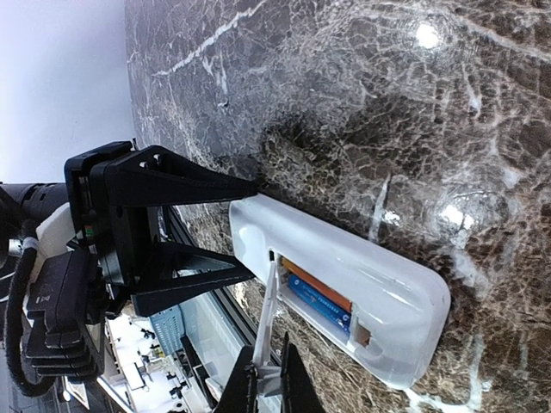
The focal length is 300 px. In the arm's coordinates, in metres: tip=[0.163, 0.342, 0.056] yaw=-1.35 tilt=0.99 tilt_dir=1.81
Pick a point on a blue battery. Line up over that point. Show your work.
Blue battery: at (308, 294)
Where the gripper would land: (329, 322)
Error right in the picture ≈ -0.016 m
Error up in the picture ≈ 0.002 m
Picture right, in the arm's axes = (cos(yaw), sin(yaw)) = (cos(-1.35), sin(-1.35)) = (0.219, -0.976)
Picture up, in the arm's axes = (-sin(yaw), cos(yaw)) = (0.976, 0.219)
Move = error right × picture right + error up × picture up = -0.016 × (0.219, -0.976) + 0.002 × (0.976, 0.219) = (-0.002, 0.016) m
Goal = tip + move = (0.163, 0.342) + (-0.002, 0.016) = (0.161, 0.358) m
Distance to move = √((-0.002)² + 0.016²) = 0.016 m
Lined up already (within 0.02 m)? 0.016 < 0.02, so yes
